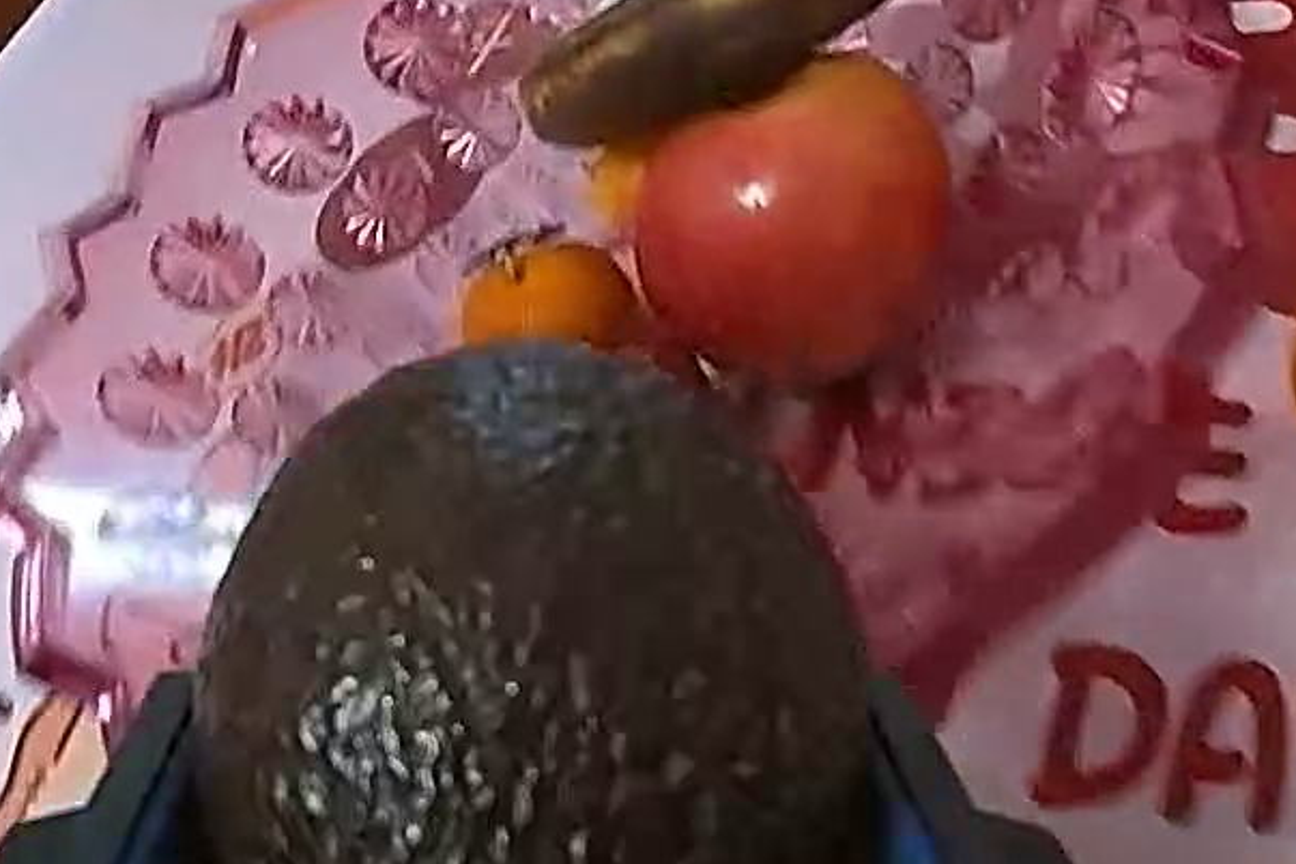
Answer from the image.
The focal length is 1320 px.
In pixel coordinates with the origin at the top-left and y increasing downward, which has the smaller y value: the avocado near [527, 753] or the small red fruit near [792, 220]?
the small red fruit
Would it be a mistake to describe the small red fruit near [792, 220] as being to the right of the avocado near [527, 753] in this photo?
no
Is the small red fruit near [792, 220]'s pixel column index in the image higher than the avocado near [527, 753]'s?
yes
